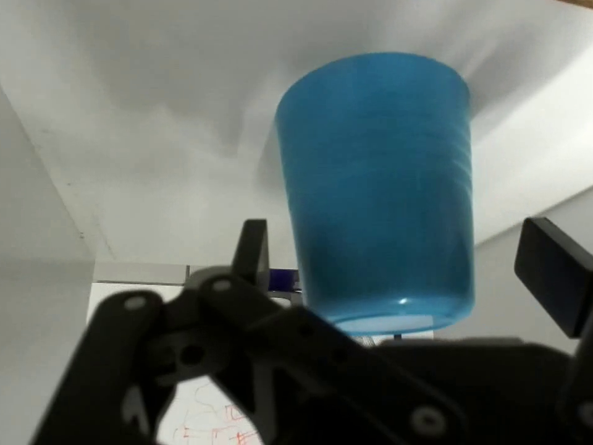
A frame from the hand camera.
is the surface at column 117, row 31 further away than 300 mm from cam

No.

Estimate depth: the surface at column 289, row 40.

I'd estimate 156 mm.

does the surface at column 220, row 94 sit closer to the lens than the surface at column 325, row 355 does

No.

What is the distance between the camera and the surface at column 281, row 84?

The surface at column 281, row 84 sits about 178 mm away.

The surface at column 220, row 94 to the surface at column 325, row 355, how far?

Close to 131 mm.

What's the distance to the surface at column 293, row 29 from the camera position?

152 mm, roughly.

